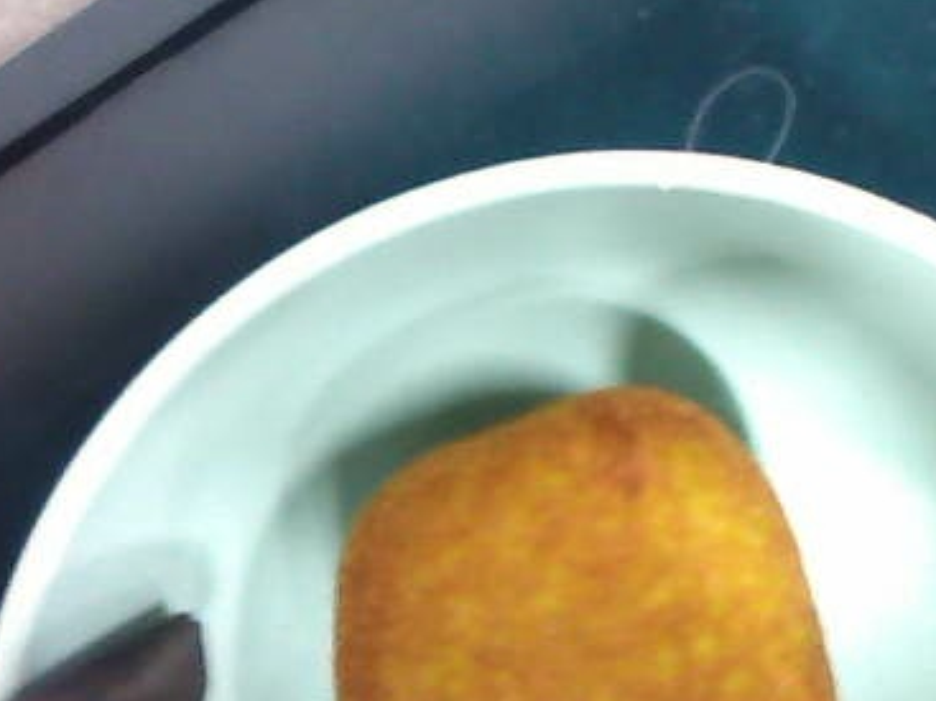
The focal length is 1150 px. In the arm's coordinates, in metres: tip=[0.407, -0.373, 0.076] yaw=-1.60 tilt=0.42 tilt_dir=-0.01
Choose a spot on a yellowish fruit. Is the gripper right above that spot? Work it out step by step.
Yellowish fruit: at (587, 679)
Where the gripper would land: (646, 638)
Offset right in the image: about -0.006 m
Offset up in the image: about -0.003 m
Image right, in the arm's axes = (cos(yaw), sin(yaw)) = (cos(-1.60), sin(-1.60)) = (-0.029, -1.000)
Image up, in the arm's axes = (-sin(yaw), cos(yaw)) = (1.000, -0.029)
Move = offset right * image right + offset up * image up = -0.006 * (-0.029, -1.000) + (-0.003) * (1.000, -0.029) = (-0.003, 0.006) m
Goal = tip + move = (0.407, -0.373) + (-0.003, 0.006) = (0.404, -0.367) m
Distance to move = sqrt((-0.003)^2 + 0.006^2) = 0.007 m
Lined up (within 0.02 m)? 0.007 < 0.02, so yes
